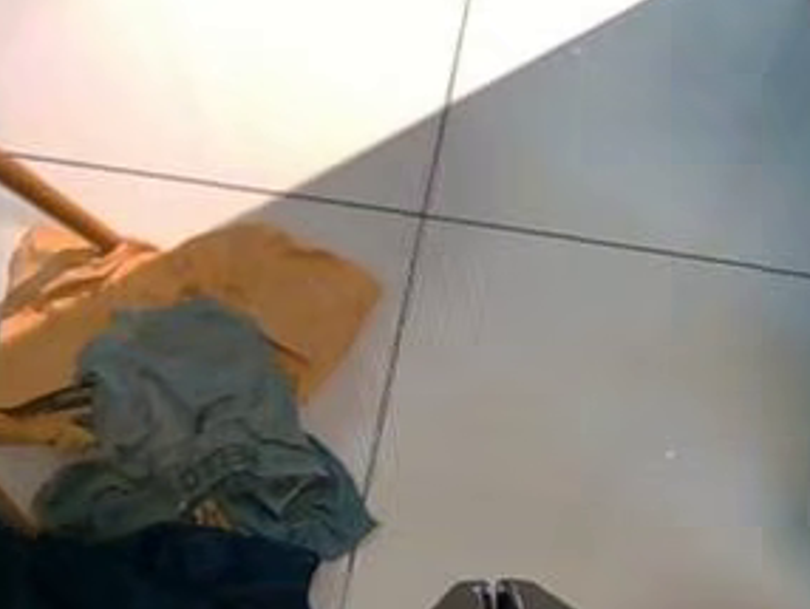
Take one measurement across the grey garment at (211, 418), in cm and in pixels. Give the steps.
Physical size ≈ 18.1 cm
Endpoints: (204, 503), (221, 303)
Apparent size = √((221 - 204)² + (503 - 303)²) = 201 px
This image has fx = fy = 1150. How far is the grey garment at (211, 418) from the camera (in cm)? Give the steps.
Depth = focal length × physical size / apparent size = 1150 × 18.1 / 201 = 103.6 cm
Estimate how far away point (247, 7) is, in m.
1.21
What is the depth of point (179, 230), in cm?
108.7
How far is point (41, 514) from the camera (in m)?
0.97
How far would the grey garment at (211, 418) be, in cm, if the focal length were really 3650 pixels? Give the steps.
Depth = focal length × physical size / apparent size = 3650 × 18.1 / 201 = 328.7 cm
